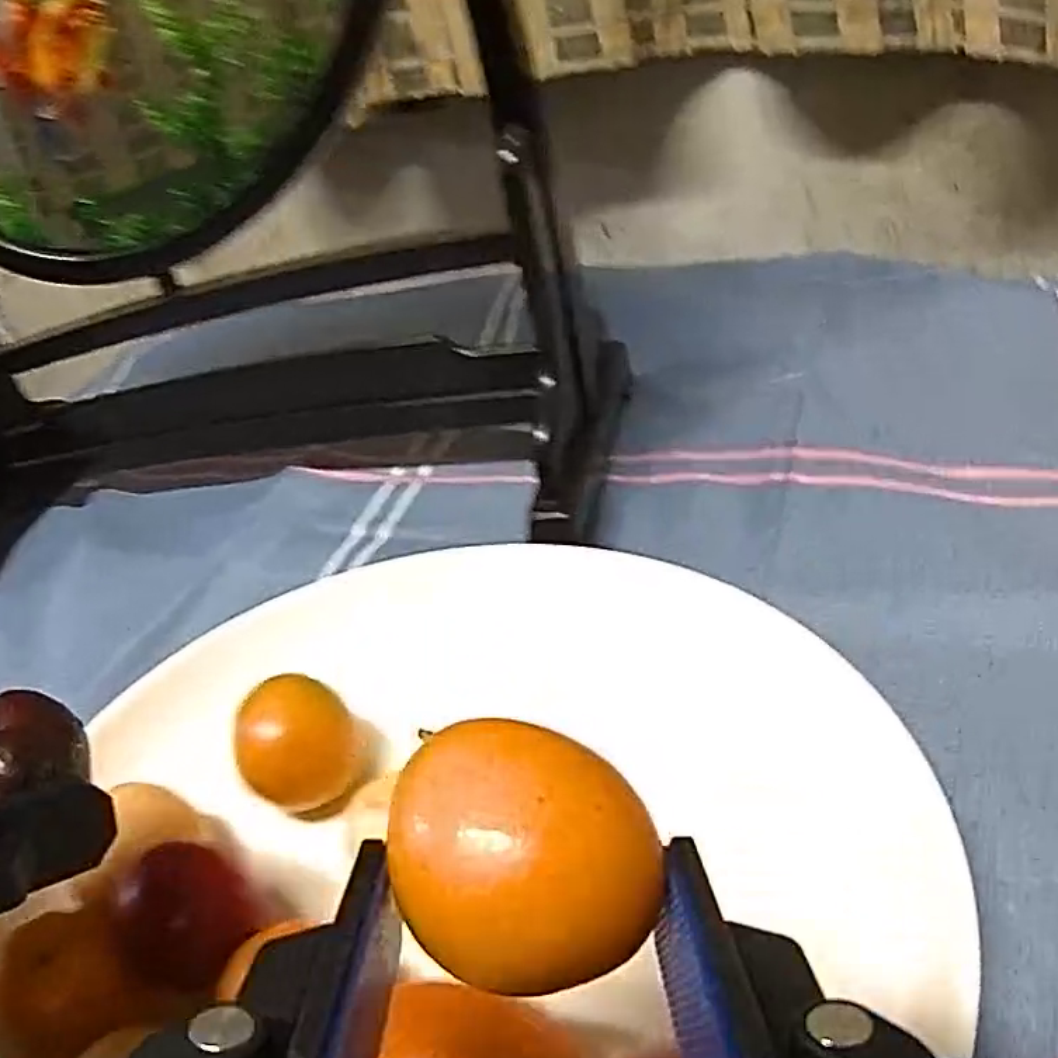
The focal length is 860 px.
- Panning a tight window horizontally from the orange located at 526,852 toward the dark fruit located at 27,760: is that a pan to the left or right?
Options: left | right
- left
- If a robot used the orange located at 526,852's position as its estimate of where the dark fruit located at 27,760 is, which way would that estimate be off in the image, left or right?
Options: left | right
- right
